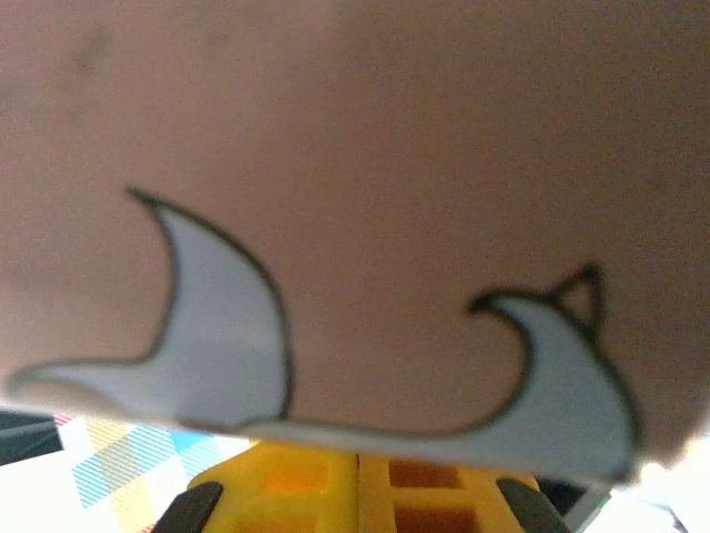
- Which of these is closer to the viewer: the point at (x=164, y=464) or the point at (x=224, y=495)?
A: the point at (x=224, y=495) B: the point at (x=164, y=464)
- A
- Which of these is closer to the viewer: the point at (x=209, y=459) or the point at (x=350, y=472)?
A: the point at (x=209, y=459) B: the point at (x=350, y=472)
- B
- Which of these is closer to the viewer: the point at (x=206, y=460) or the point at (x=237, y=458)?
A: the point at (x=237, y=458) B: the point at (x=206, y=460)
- A
